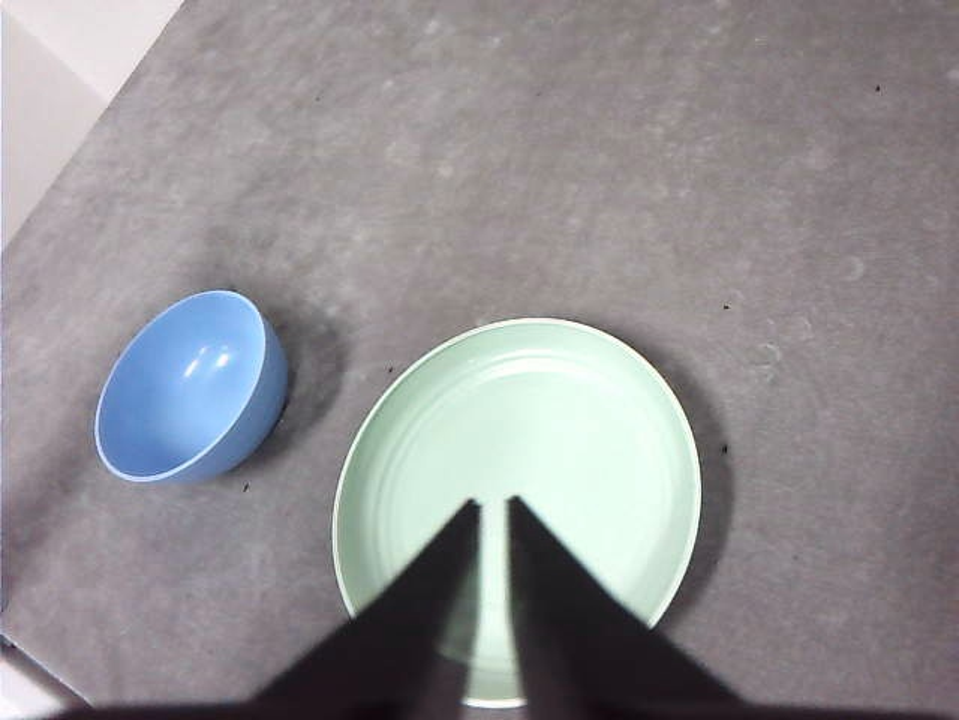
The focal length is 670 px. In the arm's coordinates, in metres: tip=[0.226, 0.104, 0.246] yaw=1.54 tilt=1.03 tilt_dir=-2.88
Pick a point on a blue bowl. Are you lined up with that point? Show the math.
Blue bowl: pixel (195, 390)
Where the gripper would land if it went straight down: (712, 692)
Offset right in the image ≈ -0.321 m
Offset up in the image ≈ 0.208 m
Image right, in the arm's axes = (cos(yaw), sin(yaw)) = (cos(1.54), sin(1.54)) = (0.031, 1.000)
Image up, in the arm's axes = (-sin(yaw), cos(yaw)) = (-1.000, 0.031)
Move = offset right × image right + offset up × image up = -0.321 × (0.031, 1.000) + 0.208 × (-1.000, 0.031) = (-0.218, -0.315) m
Goal = tip + move = (0.226, 0.104) + (-0.218, -0.315) = (0.008, -0.211) m
Distance to move = √((-0.218)² + (-0.315)²) = 0.383 m
Lined up (within 0.02 m)? 0.383 ≥ 0.02, so no
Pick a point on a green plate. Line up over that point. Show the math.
Green plate: pixel (544, 411)
Where the gripper would land if it went straight down: (712, 692)
Offset right in the image ≈ -0.062 m
Offset up in the image ≈ 0.141 m
Image right, in the arm's axes = (cos(yaw), sin(yaw)) = (cos(1.54), sin(1.54)) = (0.031, 1.000)
Image up, in the arm's axes = (-sin(yaw), cos(yaw)) = (-1.000, 0.031)
Move = offset right × image right + offset up × image up = -0.062 × (0.031, 1.000) + 0.141 × (-1.000, 0.031) = (-0.143, -0.058) m
Goal = tip + move = (0.226, 0.104) + (-0.143, -0.058) = (0.083, 0.046) m
Distance to move = √((-0.143)² + (-0.058)²) = 0.154 m
Lined up already (within 0.02 m)? 0.154 ≥ 0.02, so no
